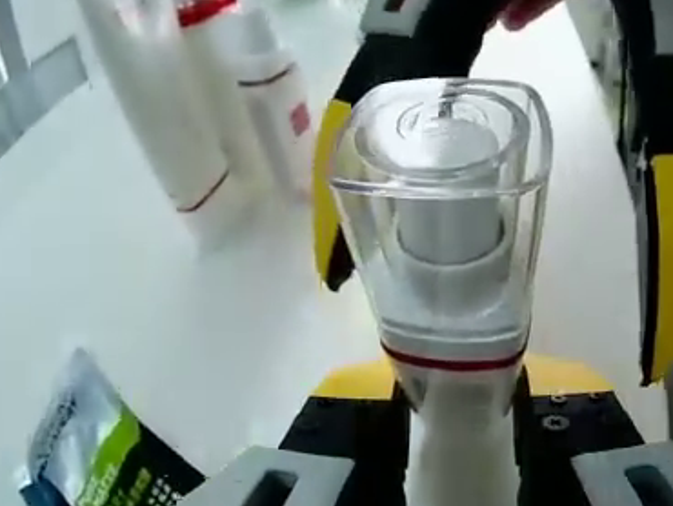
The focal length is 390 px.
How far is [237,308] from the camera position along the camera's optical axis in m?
0.194

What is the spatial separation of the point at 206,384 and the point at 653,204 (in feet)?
0.595

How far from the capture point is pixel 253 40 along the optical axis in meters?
0.162

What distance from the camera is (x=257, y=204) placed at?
0.245m

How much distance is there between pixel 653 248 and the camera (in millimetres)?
56

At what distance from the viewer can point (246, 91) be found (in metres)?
0.185

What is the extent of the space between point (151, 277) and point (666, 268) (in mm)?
249

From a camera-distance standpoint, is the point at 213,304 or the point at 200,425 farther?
the point at 213,304

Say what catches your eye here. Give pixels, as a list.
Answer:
- clear-capped bottle [442,228]

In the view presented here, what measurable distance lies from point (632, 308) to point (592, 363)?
3.5cm

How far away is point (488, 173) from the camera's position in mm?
50

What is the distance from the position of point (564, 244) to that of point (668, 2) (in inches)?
5.41

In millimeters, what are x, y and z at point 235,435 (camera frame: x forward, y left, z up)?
(148, 47, -77)

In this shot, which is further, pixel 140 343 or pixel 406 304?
pixel 140 343

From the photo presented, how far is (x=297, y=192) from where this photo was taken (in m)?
0.228

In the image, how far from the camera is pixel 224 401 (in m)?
0.161

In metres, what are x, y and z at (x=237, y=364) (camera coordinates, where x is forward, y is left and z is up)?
(0.171, 0.048, -0.052)

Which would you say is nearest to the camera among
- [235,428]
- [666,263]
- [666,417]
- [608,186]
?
[666,263]
